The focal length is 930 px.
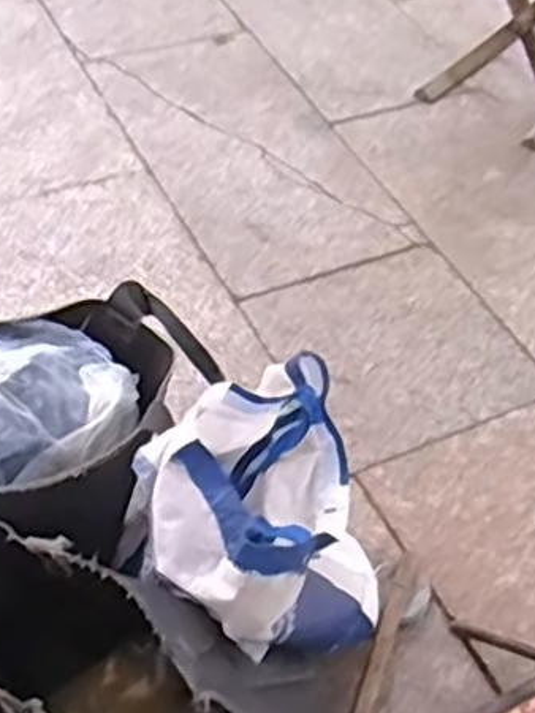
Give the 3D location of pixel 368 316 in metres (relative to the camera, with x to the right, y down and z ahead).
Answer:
(0.122, -0.047, 1.128)

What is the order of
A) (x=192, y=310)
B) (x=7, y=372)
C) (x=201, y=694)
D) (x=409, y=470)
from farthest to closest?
(x=192, y=310)
(x=409, y=470)
(x=7, y=372)
(x=201, y=694)

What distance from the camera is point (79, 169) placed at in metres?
1.27

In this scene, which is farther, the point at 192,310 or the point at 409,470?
the point at 192,310

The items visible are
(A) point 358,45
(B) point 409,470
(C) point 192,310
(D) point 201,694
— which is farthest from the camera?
(A) point 358,45

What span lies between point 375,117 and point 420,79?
131mm

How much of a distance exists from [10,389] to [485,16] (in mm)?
1161

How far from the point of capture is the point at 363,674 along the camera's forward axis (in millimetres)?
817

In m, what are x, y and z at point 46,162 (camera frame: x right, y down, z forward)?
(-0.293, -0.257, 1.273)

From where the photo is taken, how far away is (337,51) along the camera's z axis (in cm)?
148.7

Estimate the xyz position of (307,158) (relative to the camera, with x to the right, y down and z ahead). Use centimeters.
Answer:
(5.7, -27.4, 131.1)

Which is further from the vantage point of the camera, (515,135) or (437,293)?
(515,135)

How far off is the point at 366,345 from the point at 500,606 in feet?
1.15

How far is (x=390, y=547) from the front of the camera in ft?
3.05

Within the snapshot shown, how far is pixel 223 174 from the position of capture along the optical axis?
1277 millimetres

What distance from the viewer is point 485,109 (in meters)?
1.40

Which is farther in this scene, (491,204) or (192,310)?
(491,204)

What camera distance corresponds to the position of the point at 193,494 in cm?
67.4

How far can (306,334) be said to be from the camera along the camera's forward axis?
110.8 cm

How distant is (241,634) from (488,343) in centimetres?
58.3

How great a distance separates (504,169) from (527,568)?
62.8cm

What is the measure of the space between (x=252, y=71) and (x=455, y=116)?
1.014ft

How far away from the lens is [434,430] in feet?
3.36
